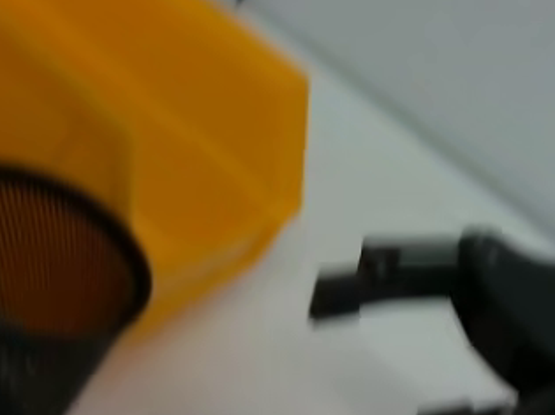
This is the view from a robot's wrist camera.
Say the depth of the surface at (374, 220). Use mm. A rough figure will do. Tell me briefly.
That's 685 millimetres.

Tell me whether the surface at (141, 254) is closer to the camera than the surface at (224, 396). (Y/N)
Y.

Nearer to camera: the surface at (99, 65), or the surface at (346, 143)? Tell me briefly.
The surface at (99, 65) is closest.

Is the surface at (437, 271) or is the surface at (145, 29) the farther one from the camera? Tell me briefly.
I think the surface at (145, 29).

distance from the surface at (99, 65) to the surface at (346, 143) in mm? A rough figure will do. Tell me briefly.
~253 millimetres

